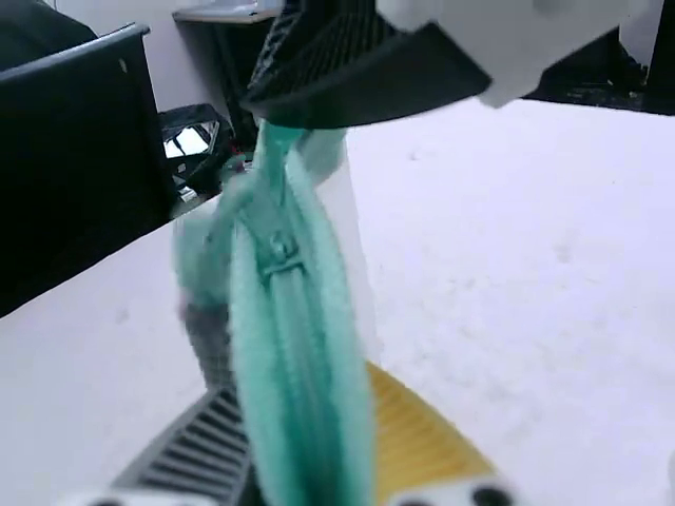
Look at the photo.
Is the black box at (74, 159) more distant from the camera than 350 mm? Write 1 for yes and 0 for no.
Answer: 1
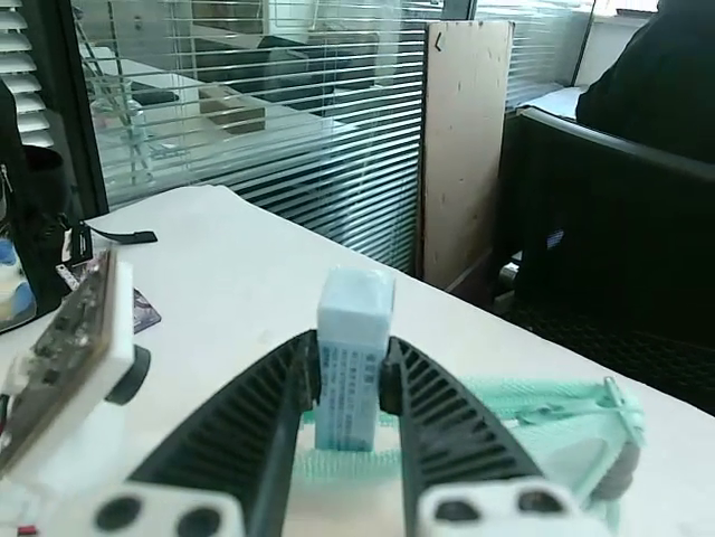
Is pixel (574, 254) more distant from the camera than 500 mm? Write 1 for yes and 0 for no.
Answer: 1
